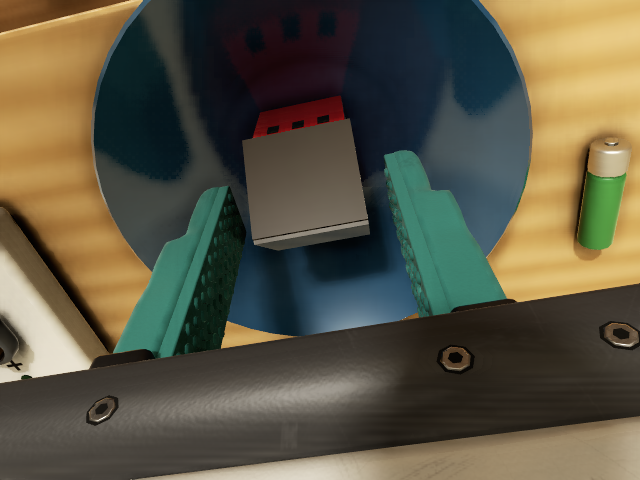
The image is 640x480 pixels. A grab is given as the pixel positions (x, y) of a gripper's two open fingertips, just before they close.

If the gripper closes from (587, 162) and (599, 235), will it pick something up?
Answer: No

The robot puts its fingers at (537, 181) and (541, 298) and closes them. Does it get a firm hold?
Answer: No

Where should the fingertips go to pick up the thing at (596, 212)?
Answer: [[553, 197], [638, 182]]

